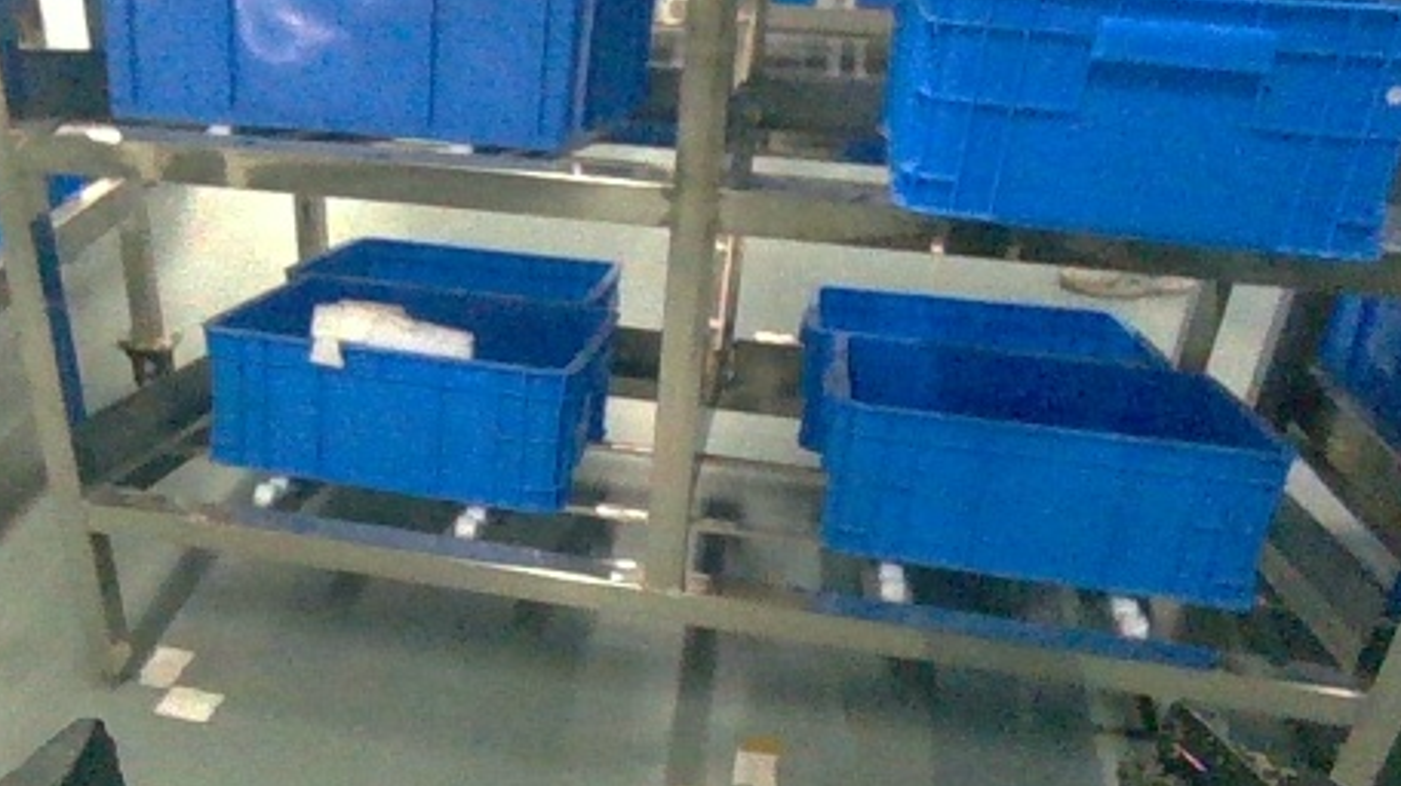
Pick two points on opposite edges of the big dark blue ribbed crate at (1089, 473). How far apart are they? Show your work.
True span: about 42.8 cm
Opposite edges: (827, 437), (1278, 500)
Span in the image = sqrt((1278 - 827)^2 + (500 - 437)^2) = 455 px
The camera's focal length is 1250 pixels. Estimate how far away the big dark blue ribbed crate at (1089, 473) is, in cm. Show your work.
Distance from the camera = focal length * true span / span in the image = 1250 * 42.8 / 455 = 117.6 cm
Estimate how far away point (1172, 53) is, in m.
0.816
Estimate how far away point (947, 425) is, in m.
1.238
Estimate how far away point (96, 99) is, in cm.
125.7
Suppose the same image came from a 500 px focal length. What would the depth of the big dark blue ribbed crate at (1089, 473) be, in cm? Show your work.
Distance from the camera = focal length * true span / span in the image = 500 * 42.8 / 455 = 47.0 cm
